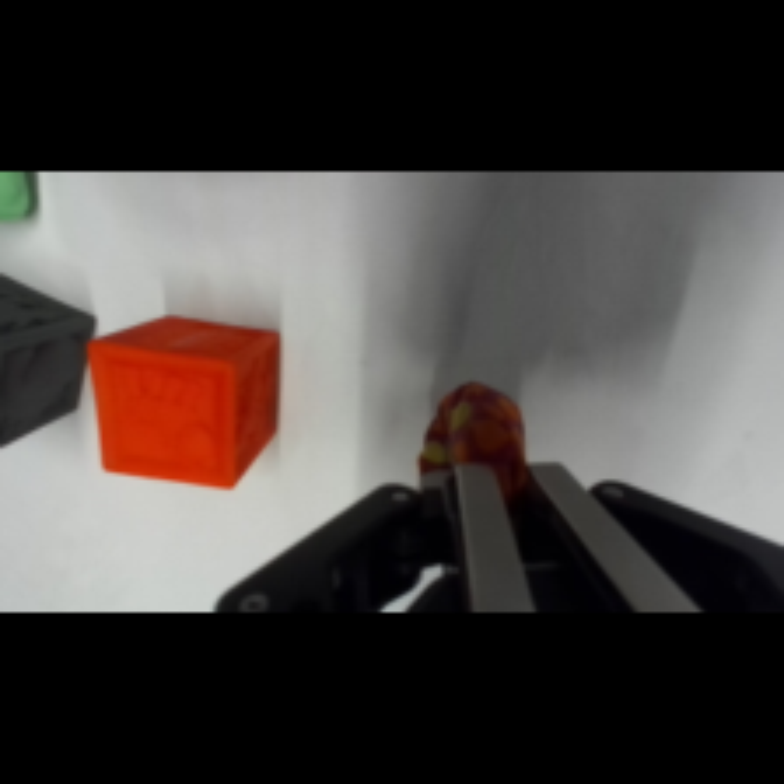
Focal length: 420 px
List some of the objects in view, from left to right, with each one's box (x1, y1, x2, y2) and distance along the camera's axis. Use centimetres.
- black cube: [0, 276, 94, 448], 18.3 cm
- green block: [0, 172, 32, 220], 18.0 cm
- orange cube: [88, 318, 280, 486], 16.1 cm

